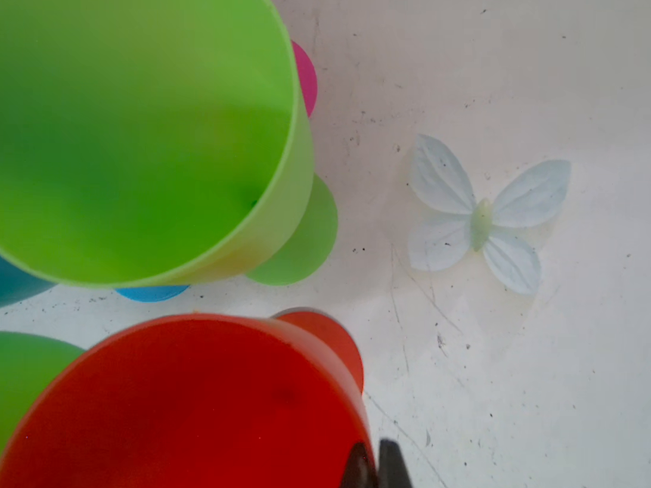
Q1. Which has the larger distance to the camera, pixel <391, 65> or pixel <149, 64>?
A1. pixel <391, 65>

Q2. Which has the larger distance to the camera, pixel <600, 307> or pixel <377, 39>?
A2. pixel <377, 39>

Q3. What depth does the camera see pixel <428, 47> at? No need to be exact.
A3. approx. 10 inches

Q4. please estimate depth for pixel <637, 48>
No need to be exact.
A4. approx. 10 inches

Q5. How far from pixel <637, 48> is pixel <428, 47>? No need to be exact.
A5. approx. 6 inches

